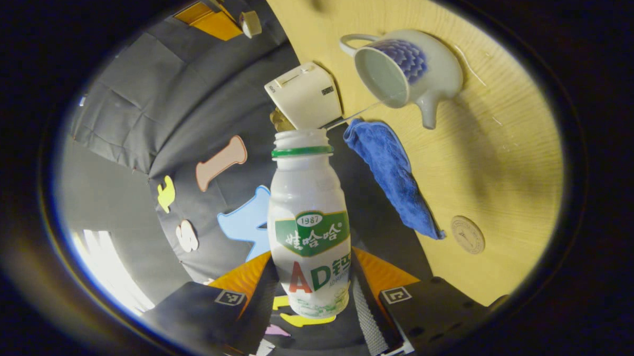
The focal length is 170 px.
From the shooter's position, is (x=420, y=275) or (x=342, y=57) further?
(x=420, y=275)

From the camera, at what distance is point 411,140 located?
25.4cm

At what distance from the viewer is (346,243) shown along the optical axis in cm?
10.8

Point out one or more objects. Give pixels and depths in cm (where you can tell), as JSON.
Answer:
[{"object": "small round brown coaster", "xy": [468, 235]}, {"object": "crumpled blue cloth", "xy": [391, 175], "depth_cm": 37.6}, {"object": "pale wooden table", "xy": [499, 158]}, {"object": "white two-slot toaster", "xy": [305, 95], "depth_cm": 37.7}]

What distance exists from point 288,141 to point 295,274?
101mm

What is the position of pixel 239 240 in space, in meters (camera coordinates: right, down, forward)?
(-0.332, 0.307, 0.628)

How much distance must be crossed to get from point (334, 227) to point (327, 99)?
0.425 m

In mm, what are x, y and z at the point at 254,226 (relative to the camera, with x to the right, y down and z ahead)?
(-247, 221, 614)

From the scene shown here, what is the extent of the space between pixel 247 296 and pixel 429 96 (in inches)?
7.52

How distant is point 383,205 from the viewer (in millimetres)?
553

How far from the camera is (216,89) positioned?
0.497 metres

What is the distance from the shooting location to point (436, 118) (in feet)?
0.513

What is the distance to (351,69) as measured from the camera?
25.1cm

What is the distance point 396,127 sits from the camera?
10.73 inches

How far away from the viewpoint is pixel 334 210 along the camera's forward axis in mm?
101

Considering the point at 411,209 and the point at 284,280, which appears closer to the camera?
the point at 284,280

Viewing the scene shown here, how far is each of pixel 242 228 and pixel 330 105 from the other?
2.026 feet

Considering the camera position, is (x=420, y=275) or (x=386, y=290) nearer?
(x=386, y=290)
